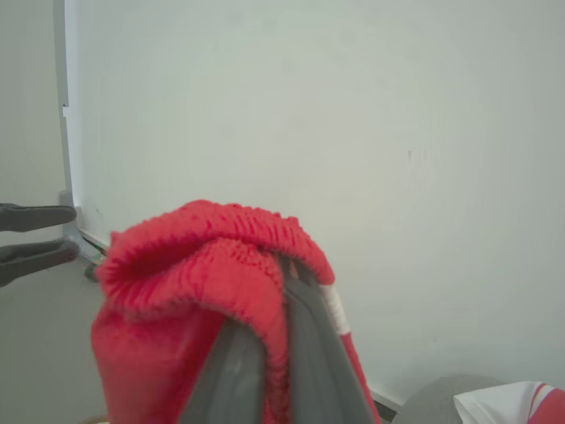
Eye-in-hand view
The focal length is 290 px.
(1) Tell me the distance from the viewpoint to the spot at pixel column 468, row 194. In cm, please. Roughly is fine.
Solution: 46cm
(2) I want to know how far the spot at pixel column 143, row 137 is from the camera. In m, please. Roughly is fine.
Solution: 0.77m
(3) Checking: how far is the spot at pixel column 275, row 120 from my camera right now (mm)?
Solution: 592mm
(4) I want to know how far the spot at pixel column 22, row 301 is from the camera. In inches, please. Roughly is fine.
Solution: 30in
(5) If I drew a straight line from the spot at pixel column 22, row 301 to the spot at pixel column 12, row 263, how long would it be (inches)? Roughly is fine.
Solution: 35in
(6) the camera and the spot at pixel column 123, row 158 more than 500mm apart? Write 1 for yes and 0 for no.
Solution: 1
